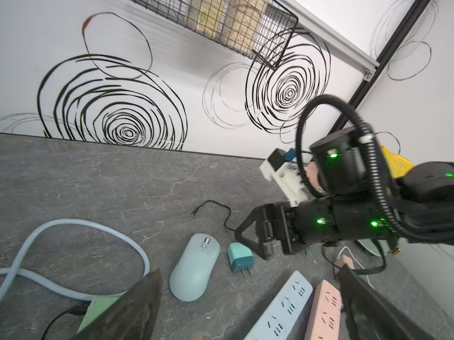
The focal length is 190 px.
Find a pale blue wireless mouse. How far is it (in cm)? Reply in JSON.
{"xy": [191, 274], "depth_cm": 29.9}
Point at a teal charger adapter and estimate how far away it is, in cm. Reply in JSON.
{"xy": [240, 254], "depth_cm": 36.2}
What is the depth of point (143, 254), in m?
0.316
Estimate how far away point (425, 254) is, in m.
0.587
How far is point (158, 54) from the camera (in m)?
0.440
